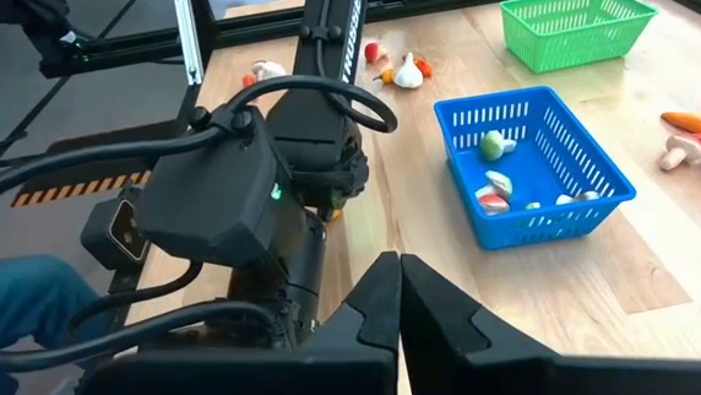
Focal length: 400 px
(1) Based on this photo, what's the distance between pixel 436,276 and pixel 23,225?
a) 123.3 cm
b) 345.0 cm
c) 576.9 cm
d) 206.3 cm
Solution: d)
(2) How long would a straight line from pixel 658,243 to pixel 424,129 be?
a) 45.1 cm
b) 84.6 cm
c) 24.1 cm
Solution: c)
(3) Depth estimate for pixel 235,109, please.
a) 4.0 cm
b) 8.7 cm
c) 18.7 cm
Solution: c)
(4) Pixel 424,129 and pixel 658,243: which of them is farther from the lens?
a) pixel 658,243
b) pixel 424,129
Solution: b)
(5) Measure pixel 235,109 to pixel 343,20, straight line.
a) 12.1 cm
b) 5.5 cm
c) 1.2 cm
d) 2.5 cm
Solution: a)
